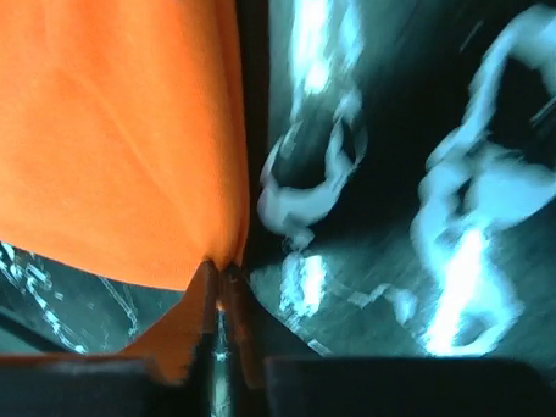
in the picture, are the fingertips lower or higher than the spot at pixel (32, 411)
Higher
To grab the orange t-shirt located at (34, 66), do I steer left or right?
Left
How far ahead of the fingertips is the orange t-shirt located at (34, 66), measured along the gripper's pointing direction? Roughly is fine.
Roughly 3 centimeters
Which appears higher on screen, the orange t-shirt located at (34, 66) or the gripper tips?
The orange t-shirt located at (34, 66)
